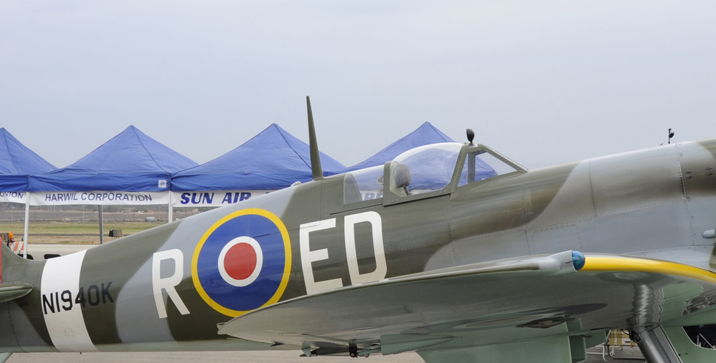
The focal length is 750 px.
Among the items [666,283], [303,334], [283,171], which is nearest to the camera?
[666,283]

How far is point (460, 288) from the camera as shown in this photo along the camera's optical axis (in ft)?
10.5

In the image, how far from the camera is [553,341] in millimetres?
4379

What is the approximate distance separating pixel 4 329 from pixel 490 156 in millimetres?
4450

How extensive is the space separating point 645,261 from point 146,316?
3847 millimetres

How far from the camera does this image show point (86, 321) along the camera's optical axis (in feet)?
20.3

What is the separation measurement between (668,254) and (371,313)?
189cm

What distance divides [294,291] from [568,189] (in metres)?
1.94

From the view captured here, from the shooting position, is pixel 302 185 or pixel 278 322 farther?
pixel 302 185

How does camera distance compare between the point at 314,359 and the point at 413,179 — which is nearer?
the point at 413,179

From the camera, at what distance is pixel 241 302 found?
5326 millimetres

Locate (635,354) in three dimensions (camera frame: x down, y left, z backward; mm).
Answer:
(1902, -3043, -7852)

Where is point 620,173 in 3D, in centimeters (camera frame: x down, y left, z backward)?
(-5, -161, -443)

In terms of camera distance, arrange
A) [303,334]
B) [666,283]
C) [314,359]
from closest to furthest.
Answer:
[666,283] < [303,334] < [314,359]

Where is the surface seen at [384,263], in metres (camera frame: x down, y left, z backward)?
(0.53, -0.18, -4.82)

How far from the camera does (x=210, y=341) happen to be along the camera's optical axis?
559 cm

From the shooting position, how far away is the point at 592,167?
14.9 ft

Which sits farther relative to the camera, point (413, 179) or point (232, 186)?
point (232, 186)

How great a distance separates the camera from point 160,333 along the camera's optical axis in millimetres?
5757

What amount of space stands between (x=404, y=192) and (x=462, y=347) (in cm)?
109

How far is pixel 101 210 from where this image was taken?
57.5 feet

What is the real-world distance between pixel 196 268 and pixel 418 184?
1755 millimetres

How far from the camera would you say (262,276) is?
523 cm
